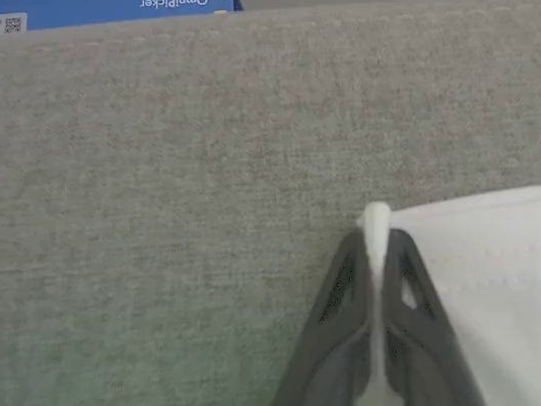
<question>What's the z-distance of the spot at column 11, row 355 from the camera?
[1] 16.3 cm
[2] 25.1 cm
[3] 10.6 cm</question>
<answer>3</answer>
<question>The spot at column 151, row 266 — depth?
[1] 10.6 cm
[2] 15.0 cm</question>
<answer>1</answer>
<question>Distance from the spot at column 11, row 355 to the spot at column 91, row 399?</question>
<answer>1.9 cm</answer>
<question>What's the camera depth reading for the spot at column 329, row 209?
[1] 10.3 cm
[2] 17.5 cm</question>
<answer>1</answer>
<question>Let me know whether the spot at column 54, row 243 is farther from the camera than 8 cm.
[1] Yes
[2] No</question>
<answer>1</answer>
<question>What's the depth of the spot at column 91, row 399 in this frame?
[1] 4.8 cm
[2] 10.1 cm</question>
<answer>2</answer>
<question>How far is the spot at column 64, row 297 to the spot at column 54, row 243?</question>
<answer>1.2 cm</answer>
